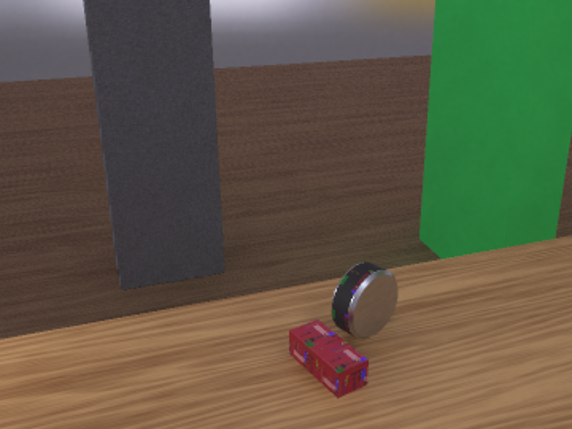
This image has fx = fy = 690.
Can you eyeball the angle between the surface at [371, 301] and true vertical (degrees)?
0

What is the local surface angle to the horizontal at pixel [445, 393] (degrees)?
0

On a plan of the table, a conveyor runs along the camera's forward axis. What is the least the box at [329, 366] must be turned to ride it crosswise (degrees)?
58

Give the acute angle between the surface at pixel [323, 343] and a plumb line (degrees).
90

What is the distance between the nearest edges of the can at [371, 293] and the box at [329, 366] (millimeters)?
16

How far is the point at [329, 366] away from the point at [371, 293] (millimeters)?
107

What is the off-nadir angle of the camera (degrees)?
66

